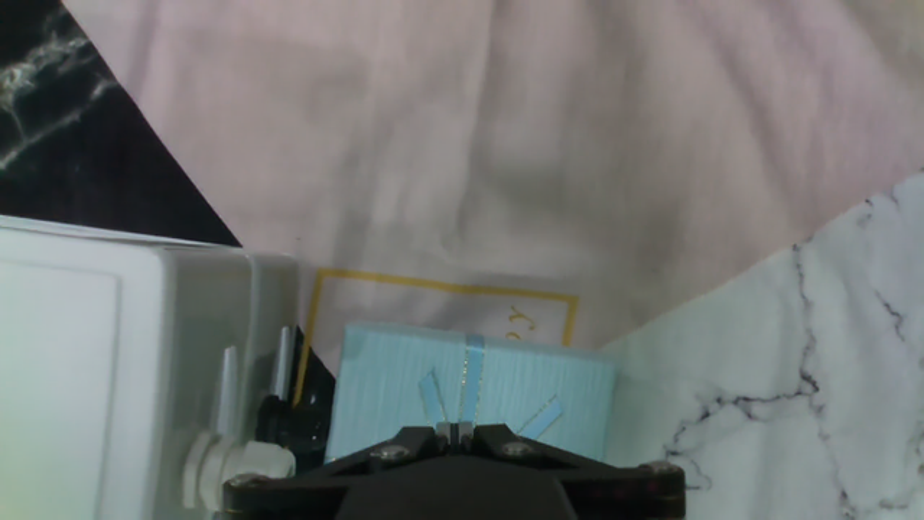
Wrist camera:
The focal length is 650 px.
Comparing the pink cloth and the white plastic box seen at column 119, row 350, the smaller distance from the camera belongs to the white plastic box.
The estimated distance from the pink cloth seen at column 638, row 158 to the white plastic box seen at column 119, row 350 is 32cm.
